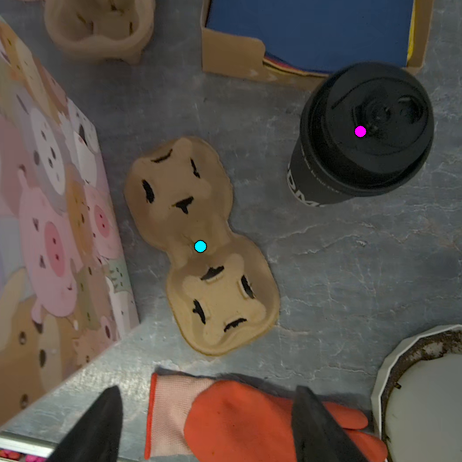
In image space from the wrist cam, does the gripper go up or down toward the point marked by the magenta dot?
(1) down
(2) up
2
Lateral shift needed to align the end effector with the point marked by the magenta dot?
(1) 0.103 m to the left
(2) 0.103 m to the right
2
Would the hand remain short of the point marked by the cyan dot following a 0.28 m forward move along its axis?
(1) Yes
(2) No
2
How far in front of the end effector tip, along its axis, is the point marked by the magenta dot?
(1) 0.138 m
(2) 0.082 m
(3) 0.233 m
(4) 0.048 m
1
